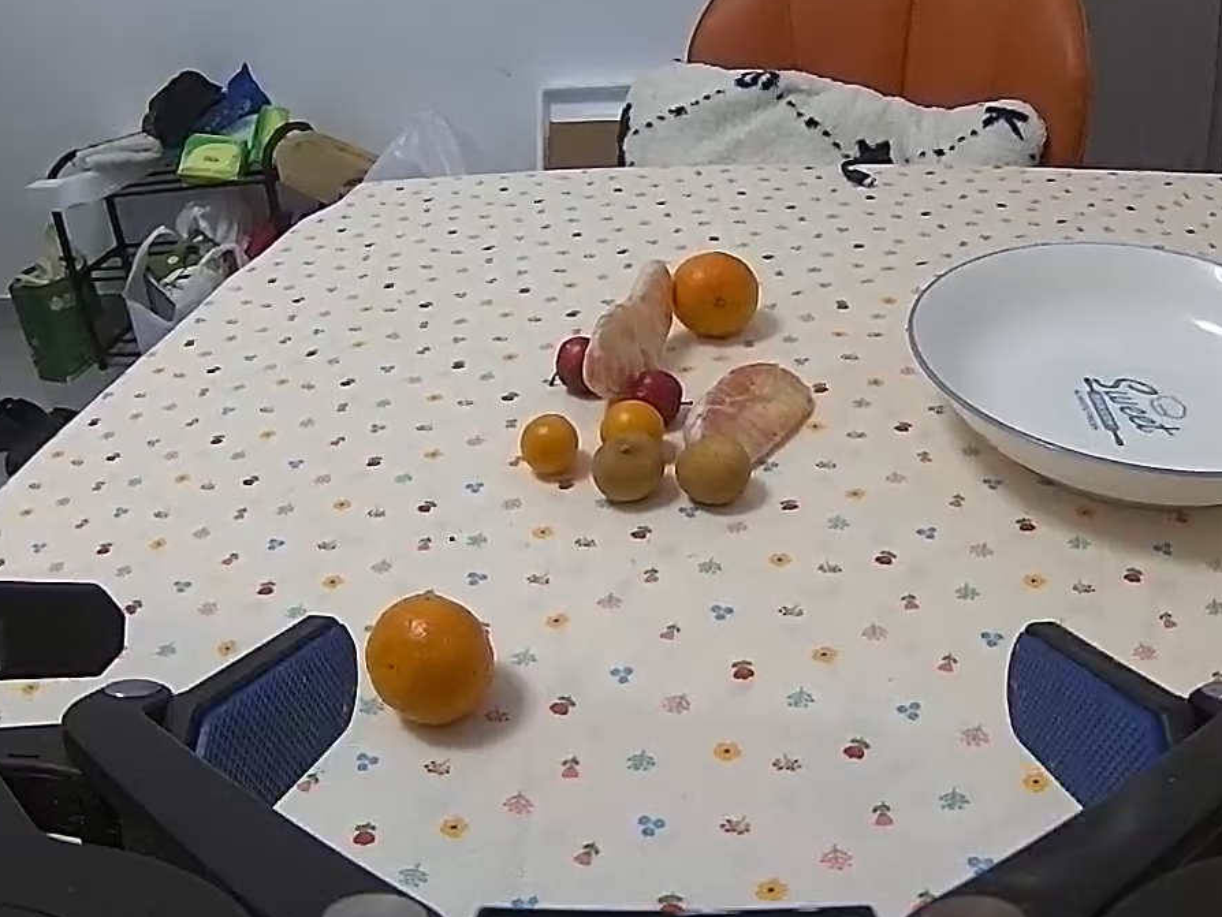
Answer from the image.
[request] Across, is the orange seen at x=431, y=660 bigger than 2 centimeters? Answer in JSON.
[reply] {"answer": true}
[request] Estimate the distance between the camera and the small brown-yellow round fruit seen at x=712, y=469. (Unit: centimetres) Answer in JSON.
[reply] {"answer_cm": 38.0}
